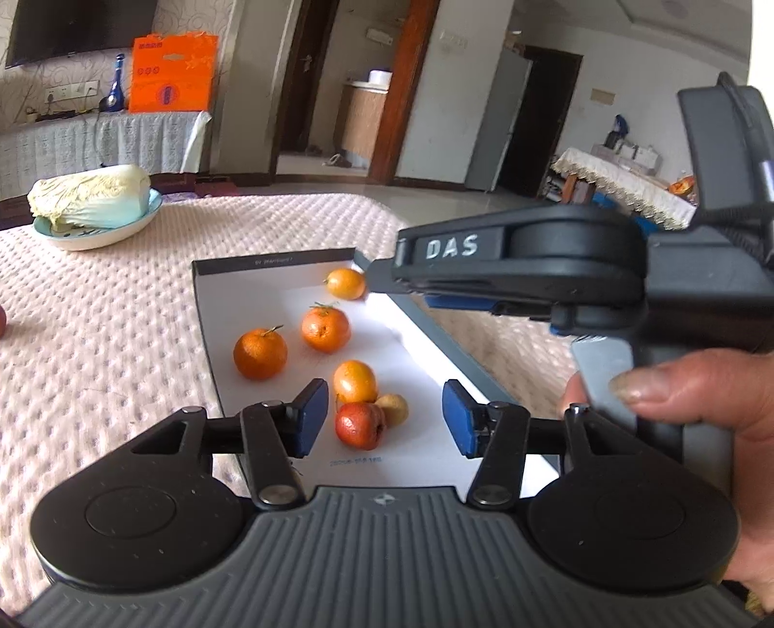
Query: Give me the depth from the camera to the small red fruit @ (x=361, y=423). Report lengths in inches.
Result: around 8.2in
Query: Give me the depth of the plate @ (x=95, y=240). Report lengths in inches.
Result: around 12.5in
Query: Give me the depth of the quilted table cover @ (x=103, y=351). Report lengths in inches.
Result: around 8.9in
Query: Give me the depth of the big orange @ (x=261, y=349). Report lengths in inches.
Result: around 9.3in
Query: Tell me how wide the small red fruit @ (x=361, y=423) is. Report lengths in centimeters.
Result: around 3.2cm
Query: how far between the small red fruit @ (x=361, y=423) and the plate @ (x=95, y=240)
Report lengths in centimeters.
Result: around 37.4cm
